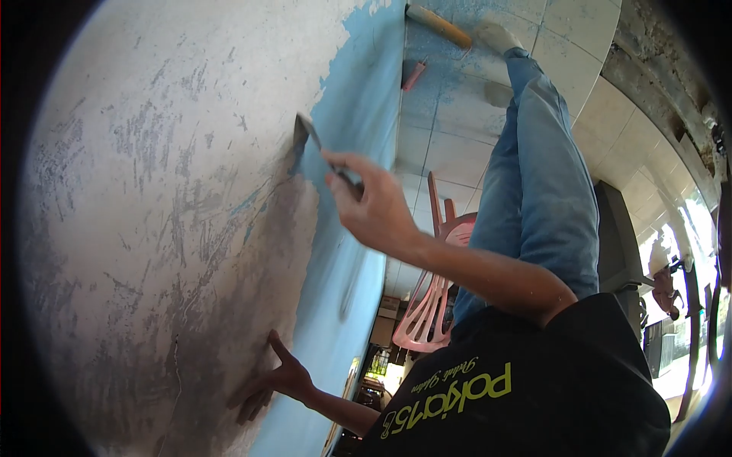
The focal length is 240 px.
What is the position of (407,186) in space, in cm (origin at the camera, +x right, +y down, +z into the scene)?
(16.5, -27.3, 132.2)

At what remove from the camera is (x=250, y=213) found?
220mm

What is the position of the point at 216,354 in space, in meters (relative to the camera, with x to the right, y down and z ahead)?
(-0.179, 0.133, 0.188)

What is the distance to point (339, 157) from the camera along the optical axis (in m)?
0.24

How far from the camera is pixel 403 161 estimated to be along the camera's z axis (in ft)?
3.86

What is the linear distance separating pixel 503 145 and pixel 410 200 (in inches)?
33.32

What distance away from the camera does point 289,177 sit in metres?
0.28

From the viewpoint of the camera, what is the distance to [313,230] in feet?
1.32

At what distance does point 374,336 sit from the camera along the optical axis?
325.3 cm

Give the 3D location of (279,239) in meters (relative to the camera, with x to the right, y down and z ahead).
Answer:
(-0.133, 0.007, 0.296)

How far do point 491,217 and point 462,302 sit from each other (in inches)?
7.87

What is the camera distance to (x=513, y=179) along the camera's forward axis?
49.7 cm

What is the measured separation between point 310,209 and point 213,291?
0.22 meters

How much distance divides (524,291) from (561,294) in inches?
2.20

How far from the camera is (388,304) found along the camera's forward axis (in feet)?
10.96

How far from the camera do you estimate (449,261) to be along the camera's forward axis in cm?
23.1
